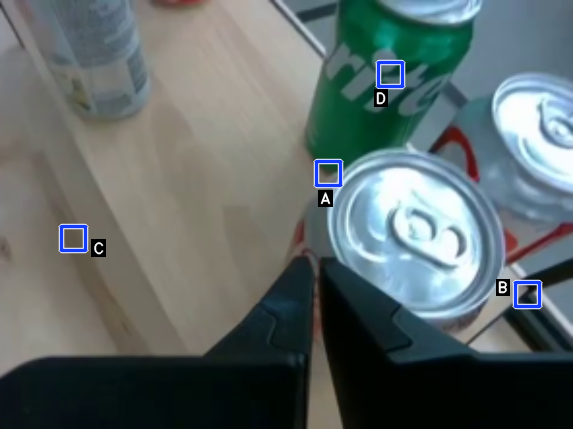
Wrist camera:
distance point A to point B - 14.9 centimeters.
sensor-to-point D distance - 17.4 centimeters.
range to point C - 27.0 centimeters.
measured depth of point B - 24.5 centimeters.
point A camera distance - 26.1 centimeters.
